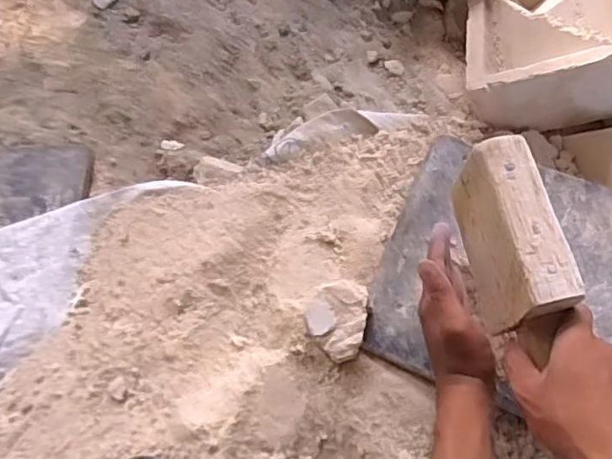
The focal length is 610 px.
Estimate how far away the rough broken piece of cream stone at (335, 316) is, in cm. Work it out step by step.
Endpoints: (335, 280), (335, 363)
Physical span ~ 7.7 cm
Span in the image = 363 - 280 = 83 px
Depth = focal length * physical span / span in the image = 610 * 7.7 / 83 = 56.6 cm
